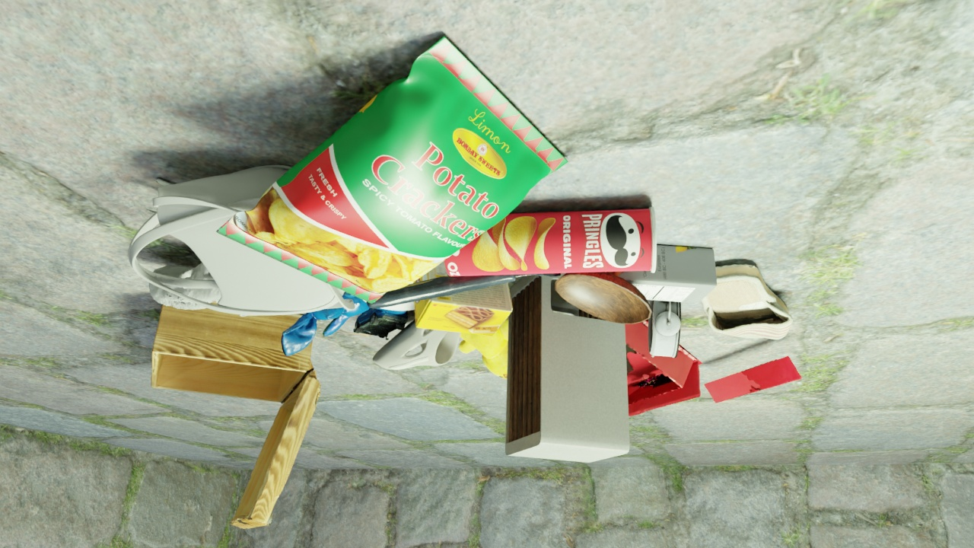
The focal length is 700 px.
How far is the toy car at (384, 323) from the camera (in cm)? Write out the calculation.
Opposite edges: (355, 321), (405, 327)
Actual size ≈ 7.5 cm
Size in the image = √((405 − 355)² + (327 − 321)²) = 50 px
Distance from the camera = focal length × actual size / size in the image = 700 × 7.5 / 50 = 105.0 cm
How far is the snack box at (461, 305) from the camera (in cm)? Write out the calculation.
Opposite edges: (416, 302), (510, 315)
Actual size ≈ 11.7 cm
Size in the image = √((510 − 416)² + (315 − 302)²) = 95 px
Distance from the camera = focal length × actual size / size in the image = 700 × 11.7 / 95 = 86.2 cm
